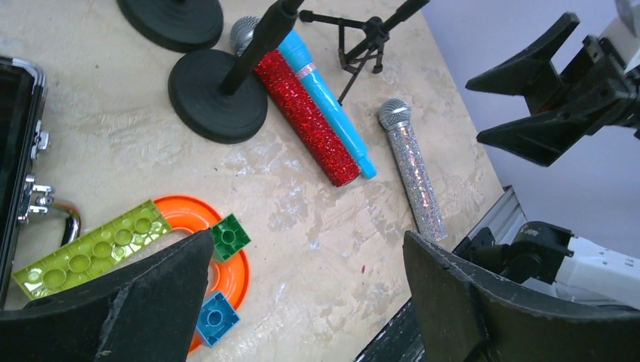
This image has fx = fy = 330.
1. In the left-right direction, how far is the tripod stand @ column 376, row 28 from the fingers? Give it in centimetres. A rough figure will do.
right 8
2. camera to the microphone @ column 394, row 113 distance pls
Give it in centimetres. A rough figure will do. Leave out the unit.
50
3. How far forward along the gripper's pointing direction does the tripod stand @ column 376, row 28 sit relative to the gripper's fingertips? Give it in centimetres. A rough figure will do. Leave out the unit.
36
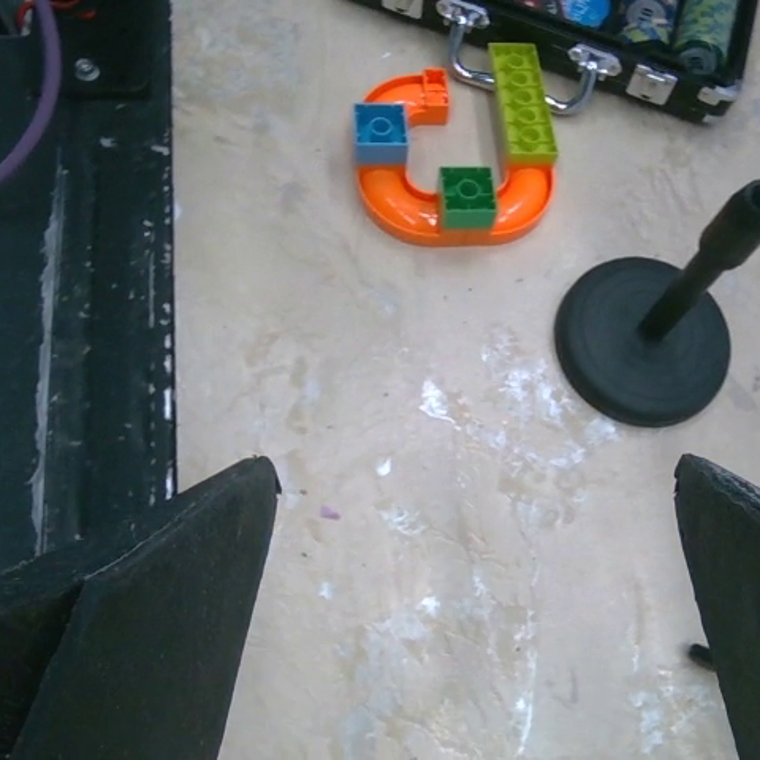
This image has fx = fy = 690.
4. In the left-right direction, how far is the round-base stand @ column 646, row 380 from the fingers? Give it in centimetres. A rough figure will do.
right 10
5. camera to the round-base stand distance pls
Give it in centimetres. A rough figure will do. Leave out the unit.
40
